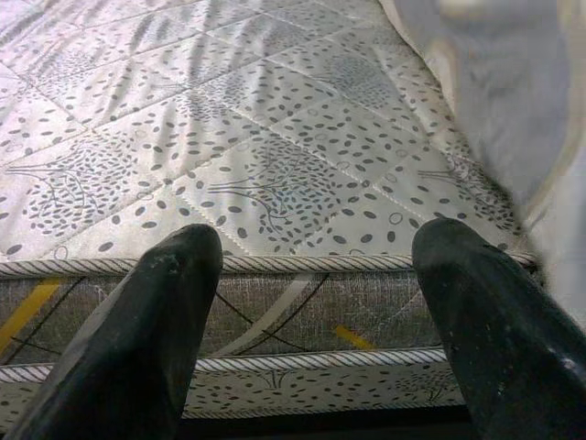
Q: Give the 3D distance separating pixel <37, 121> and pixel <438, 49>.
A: That's roughly 386 millimetres.
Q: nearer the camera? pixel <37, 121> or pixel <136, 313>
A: Pixel <136, 313> is in front.
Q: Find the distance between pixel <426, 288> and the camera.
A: It's roughly 96 millimetres from the lens.
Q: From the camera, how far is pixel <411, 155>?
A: Estimated at 301 millimetres.
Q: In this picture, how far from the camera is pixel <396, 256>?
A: It's roughly 229 millimetres from the lens.
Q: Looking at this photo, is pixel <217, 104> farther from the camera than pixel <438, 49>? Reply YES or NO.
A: NO
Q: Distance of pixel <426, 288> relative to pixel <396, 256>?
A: Around 137 millimetres.
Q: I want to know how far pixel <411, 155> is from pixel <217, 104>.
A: Roughly 176 millimetres in a straight line.
